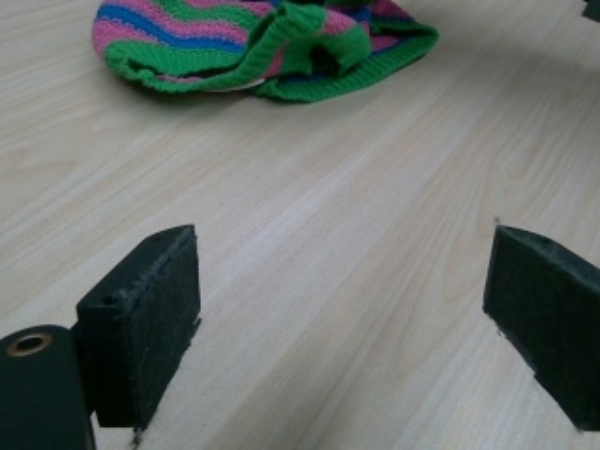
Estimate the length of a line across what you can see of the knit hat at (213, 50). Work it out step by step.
Actual size ≈ 20.8 cm
Opposite edges: (96, 50), (428, 50)
Apparent size = 428 − 96 = 332 px
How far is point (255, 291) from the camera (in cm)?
16.0
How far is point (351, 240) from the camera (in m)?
0.181
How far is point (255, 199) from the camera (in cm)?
18.8
